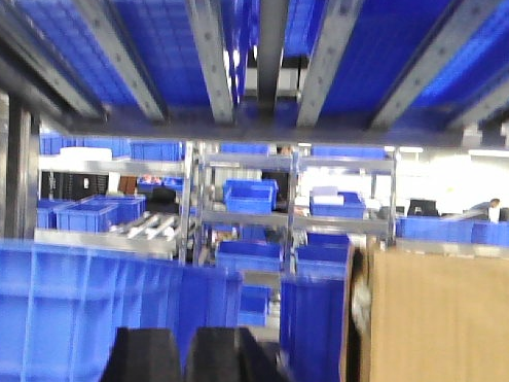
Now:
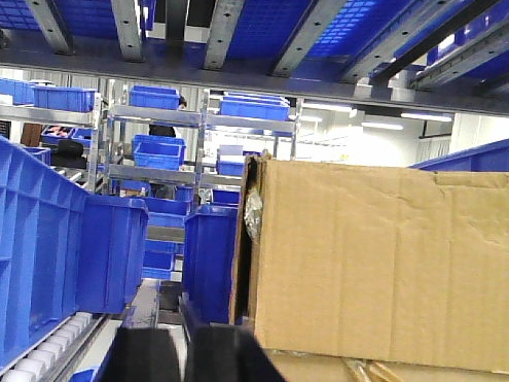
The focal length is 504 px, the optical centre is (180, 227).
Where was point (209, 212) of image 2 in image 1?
[308, 283]
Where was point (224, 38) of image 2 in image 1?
[317, 100]
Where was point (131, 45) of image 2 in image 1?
[223, 112]
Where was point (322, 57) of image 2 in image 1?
[423, 108]
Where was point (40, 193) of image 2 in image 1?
[143, 286]
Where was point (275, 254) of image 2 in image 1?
[387, 354]
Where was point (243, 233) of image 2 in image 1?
[350, 326]
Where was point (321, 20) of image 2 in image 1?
[421, 77]
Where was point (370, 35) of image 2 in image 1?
[477, 83]
